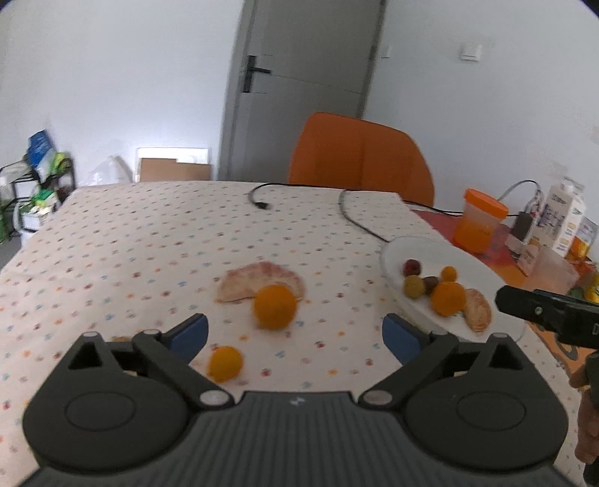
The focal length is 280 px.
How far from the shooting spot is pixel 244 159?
1629 millimetres

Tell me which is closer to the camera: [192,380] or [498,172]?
[192,380]

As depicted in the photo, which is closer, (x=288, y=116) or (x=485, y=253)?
(x=485, y=253)

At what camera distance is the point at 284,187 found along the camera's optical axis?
1.783 feet

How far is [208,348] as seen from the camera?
0.21 m

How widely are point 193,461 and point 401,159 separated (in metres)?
0.89

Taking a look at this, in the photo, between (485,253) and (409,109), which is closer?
(485,253)

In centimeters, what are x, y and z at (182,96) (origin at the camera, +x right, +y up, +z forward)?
(-66.0, 88.1, 132.3)

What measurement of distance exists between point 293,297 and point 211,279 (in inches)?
3.76

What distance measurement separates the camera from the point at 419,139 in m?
1.19

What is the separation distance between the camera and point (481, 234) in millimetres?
456

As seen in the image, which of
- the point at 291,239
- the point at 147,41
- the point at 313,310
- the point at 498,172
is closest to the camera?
the point at 313,310

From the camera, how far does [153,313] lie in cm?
22.2

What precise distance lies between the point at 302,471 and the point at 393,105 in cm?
165.8

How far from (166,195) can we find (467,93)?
1164mm

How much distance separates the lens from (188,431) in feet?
0.15

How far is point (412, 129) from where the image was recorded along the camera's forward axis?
1.24 meters

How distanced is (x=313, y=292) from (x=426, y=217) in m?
0.42

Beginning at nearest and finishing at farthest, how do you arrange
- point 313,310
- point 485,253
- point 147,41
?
1. point 313,310
2. point 485,253
3. point 147,41

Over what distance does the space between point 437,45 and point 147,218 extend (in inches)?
56.00

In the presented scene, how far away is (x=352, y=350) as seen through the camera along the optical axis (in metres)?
0.23

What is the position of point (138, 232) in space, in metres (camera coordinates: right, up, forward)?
(-0.208, 0.024, 0.322)

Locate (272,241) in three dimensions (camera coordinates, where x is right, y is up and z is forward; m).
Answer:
(-0.033, 0.013, 0.362)
